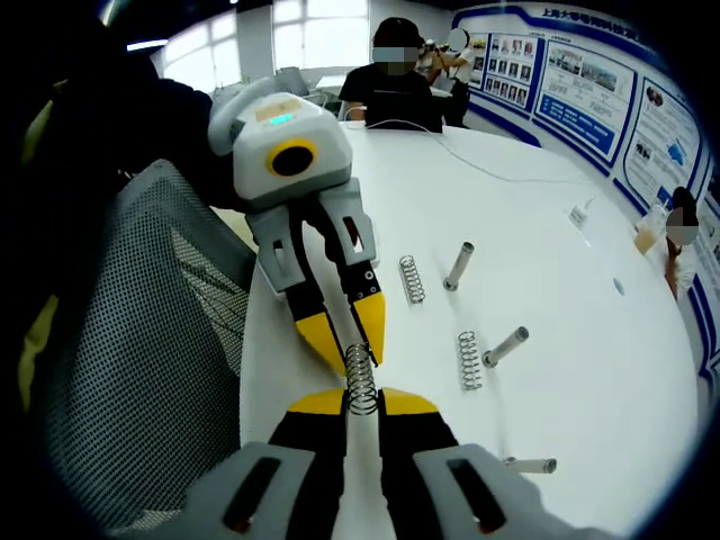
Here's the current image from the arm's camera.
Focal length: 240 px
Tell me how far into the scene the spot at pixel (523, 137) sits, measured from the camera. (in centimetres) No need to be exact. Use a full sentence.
The estimated depth of the spot at pixel (523, 137) from the camera is 196 cm.
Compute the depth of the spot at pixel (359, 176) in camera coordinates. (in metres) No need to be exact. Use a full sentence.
From where the picture was taken, the spot at pixel (359, 176) is about 0.38 m away.
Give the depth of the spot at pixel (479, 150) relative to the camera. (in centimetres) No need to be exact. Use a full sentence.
The z-distance from the camera to the spot at pixel (479, 150) is 52 cm.
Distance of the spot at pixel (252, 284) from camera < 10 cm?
no
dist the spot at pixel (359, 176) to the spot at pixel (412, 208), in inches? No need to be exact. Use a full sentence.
The distance separating the spot at pixel (359, 176) and the spot at pixel (412, 208) is roughly 5 in.
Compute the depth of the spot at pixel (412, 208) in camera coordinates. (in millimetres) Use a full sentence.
The range from the camera to the spot at pixel (412, 208) is 325 mm.
